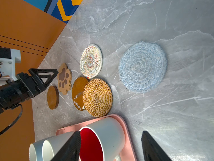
Q: the blue-grey coaster near (142, 66), width
Answer in centimetres.
A: 11
Q: What's the distance to the blue-grey coaster near (142, 66) from the camera position? Answer in centimetres.
A: 21
Q: I'd like to know the distance between the cream woven coaster near (91, 61) and the blue-grey coaster near (142, 66). Answer in centimetres.
A: 17
Q: What is the depth value of the cream woven coaster near (91, 61)? Answer in centimetres.
A: 31
